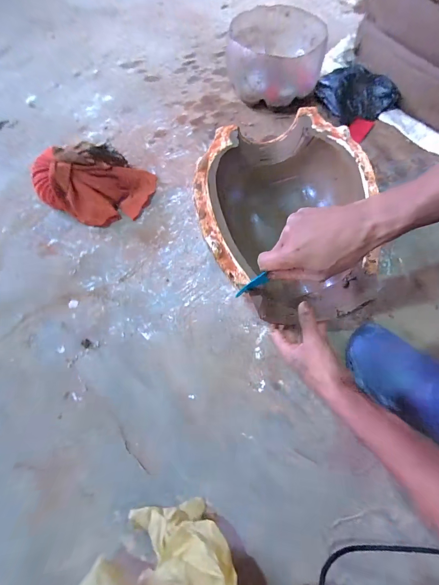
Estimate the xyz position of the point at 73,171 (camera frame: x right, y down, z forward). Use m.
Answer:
(-0.294, -0.243, 0.558)

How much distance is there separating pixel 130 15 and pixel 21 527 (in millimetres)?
1446

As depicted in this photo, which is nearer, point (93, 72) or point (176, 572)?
point (176, 572)

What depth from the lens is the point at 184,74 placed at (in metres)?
0.83

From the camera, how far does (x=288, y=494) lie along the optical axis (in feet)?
1.28

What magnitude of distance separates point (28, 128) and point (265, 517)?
3.375 ft

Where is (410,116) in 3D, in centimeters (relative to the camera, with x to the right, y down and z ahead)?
(49.6, -45.4, 70.0)

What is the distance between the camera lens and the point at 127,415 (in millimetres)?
447

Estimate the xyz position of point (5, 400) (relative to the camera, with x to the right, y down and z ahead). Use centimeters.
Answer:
(-36.0, 18.3, 45.4)

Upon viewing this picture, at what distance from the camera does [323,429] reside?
16.28 inches

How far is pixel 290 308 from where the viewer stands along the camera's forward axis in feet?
1.42

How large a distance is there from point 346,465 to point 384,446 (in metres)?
0.15

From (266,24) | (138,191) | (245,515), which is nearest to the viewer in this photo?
(245,515)

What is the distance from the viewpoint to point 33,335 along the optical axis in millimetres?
502

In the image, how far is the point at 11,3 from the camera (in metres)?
1.25

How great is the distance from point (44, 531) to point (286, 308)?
484mm

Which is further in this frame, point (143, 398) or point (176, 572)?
point (143, 398)

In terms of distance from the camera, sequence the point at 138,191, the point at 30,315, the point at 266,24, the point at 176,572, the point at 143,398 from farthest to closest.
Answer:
1. the point at 266,24
2. the point at 138,191
3. the point at 30,315
4. the point at 143,398
5. the point at 176,572

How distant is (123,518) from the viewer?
1.237ft

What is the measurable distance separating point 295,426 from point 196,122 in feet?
2.50

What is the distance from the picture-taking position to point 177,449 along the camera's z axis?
419mm

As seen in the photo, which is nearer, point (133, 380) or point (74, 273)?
point (133, 380)

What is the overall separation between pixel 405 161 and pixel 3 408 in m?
0.98
